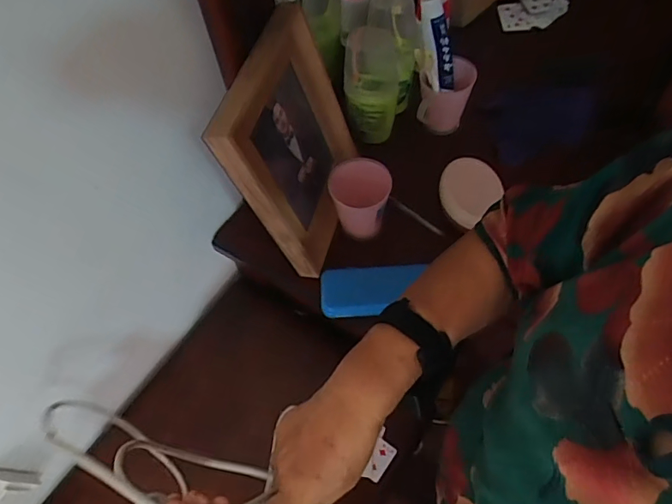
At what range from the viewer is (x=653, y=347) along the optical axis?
256mm

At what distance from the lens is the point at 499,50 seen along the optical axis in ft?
3.295

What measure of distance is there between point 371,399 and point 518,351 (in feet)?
0.395

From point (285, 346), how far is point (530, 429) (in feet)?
2.445

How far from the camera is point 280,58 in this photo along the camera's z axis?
26.69 inches

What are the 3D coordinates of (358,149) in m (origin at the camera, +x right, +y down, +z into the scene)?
(0.043, -0.195, 0.936)

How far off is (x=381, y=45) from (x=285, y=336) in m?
0.590

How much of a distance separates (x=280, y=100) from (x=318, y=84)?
0.219ft

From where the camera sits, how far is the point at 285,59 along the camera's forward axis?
0.692m

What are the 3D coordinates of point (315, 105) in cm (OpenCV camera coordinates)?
(-3.4, -23.6, 78.8)

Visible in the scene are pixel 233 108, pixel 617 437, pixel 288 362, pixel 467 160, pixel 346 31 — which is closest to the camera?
pixel 617 437

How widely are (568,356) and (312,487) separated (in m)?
0.222

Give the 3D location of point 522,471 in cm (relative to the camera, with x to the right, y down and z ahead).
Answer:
(12.2, 14.3, 32.0)

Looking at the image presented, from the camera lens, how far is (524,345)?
366 mm

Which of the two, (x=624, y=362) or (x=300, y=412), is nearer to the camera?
(x=624, y=362)

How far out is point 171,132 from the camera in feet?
2.568

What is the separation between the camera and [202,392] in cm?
94.8

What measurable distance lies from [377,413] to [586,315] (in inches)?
6.91

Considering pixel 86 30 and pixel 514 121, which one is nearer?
pixel 86 30

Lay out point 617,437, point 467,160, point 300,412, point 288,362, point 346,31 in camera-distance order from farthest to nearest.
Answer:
point 288,362, point 346,31, point 467,160, point 300,412, point 617,437

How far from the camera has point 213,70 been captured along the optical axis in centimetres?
66.8

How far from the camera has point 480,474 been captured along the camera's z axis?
0.370 m

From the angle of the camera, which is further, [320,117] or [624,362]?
[320,117]
